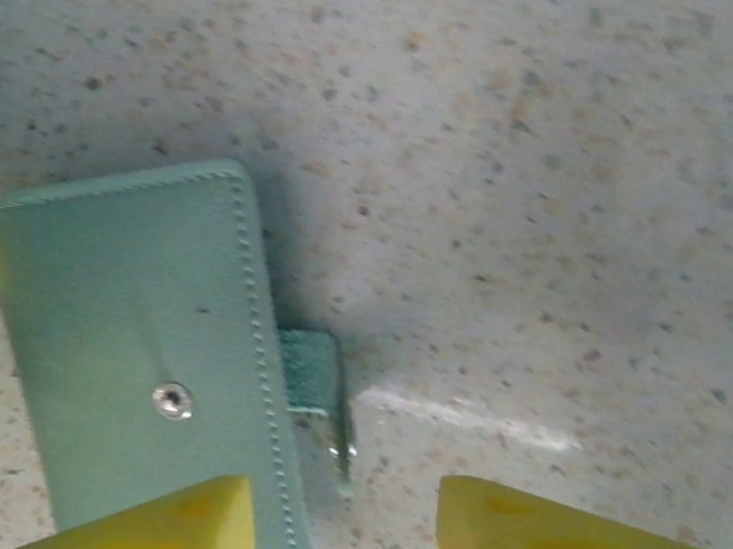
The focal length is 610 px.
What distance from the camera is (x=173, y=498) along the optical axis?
3.18 inches

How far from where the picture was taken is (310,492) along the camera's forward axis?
160 mm

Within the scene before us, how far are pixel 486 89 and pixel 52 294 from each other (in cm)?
10.9

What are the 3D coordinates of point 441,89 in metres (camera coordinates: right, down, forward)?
(0.016, -0.039, 0.130)

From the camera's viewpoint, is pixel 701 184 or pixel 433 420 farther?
pixel 433 420

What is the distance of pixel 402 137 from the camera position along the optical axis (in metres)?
0.134

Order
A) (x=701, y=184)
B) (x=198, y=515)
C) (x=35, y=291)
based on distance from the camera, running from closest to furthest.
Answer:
(x=198, y=515), (x=701, y=184), (x=35, y=291)

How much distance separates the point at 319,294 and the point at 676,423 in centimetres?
8.3

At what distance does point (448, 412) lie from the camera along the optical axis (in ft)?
0.477

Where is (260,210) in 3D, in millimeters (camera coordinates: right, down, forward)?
(-26, -15, 146)

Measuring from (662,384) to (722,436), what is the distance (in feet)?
0.054

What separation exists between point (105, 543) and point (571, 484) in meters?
0.108

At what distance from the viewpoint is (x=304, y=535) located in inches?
5.54

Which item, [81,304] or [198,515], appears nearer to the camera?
[198,515]

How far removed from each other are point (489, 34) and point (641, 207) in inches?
1.83

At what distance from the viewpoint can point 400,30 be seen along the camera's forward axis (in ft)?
0.422

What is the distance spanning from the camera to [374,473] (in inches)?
6.08

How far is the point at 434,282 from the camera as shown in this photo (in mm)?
139

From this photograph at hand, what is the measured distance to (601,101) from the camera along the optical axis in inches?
4.82

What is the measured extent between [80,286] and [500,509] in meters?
0.107

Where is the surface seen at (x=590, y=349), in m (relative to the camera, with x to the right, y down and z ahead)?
(0.048, 0.016, 0.134)

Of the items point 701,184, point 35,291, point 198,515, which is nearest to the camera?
point 198,515

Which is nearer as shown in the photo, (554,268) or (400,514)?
(554,268)
